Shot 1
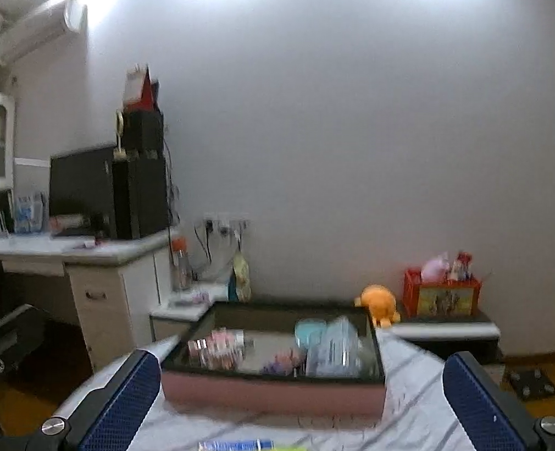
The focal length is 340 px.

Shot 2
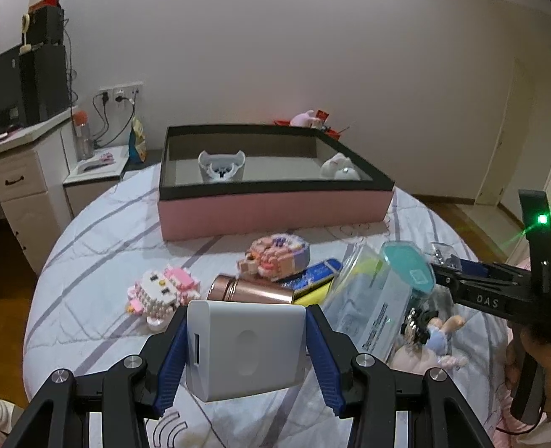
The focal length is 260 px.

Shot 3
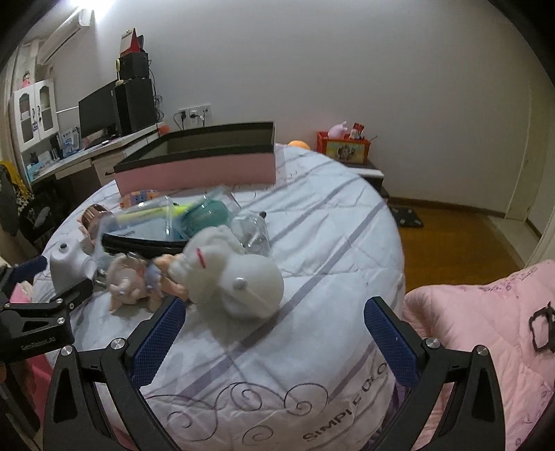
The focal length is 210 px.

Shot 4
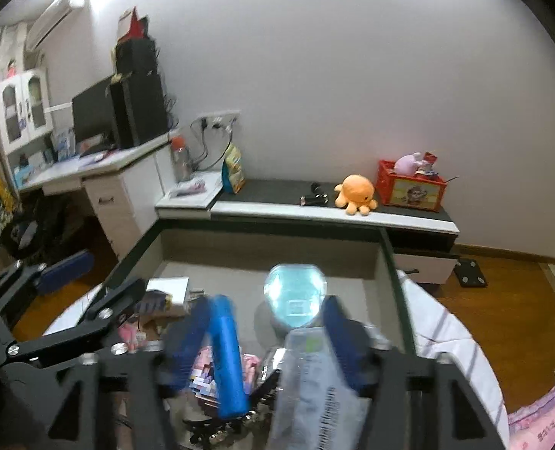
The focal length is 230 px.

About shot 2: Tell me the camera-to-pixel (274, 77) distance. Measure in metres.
approx. 1.27 metres
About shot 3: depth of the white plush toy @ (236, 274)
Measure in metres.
approx. 0.12 metres
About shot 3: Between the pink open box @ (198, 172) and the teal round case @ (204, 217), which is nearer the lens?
the teal round case
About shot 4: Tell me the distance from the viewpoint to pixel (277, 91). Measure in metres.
approx. 1.02 metres
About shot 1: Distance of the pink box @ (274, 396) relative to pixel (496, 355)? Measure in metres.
approx. 1.20 metres
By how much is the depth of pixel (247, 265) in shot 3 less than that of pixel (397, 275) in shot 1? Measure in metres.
1.38 metres
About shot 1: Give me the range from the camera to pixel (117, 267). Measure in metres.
approx. 1.16 metres
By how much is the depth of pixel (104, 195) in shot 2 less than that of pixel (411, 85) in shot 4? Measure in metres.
0.58 metres
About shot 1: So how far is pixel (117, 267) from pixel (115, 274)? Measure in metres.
approx. 0.03 metres
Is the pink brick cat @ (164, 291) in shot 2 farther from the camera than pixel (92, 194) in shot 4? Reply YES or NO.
NO
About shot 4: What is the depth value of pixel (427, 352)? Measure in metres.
approx. 0.17 metres
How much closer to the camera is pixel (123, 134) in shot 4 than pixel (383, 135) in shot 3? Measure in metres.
0.39 metres
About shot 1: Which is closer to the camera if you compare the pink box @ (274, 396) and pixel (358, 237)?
the pink box @ (274, 396)
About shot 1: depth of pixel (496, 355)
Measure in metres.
approx. 1.09 metres
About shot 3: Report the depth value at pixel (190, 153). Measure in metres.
approx. 0.27 metres
